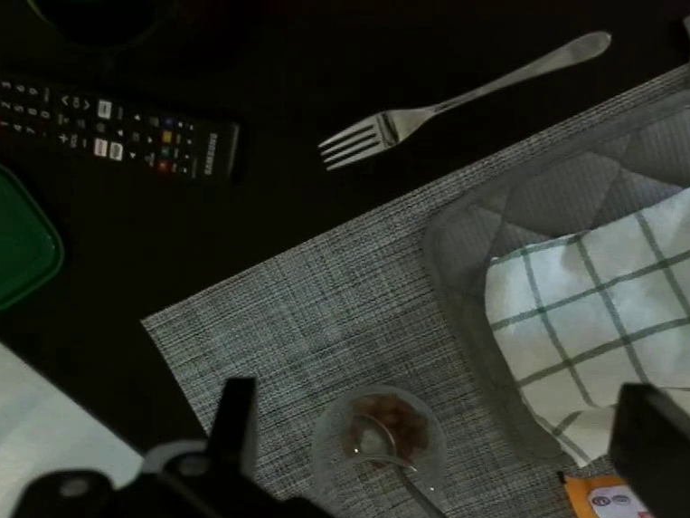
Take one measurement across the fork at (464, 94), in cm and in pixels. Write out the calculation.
Actual size ≈ 18.1 cm
Edge pixels: (322, 158), (605, 32)
Size in pixels = √((605 - 322)² + (158 - 32)²) = 310 px
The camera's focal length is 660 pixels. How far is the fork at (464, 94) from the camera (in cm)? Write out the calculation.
Depth = focal length · actual size / size in pixels = 660 · 18.1 / 310 = 38.5 cm
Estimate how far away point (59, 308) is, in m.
0.492
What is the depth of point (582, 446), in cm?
41.0
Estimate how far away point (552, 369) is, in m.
0.403
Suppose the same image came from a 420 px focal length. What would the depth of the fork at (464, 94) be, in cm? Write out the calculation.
Depth = focal length · actual size / size in pixels = 420 · 18.1 / 310 = 24.5 cm
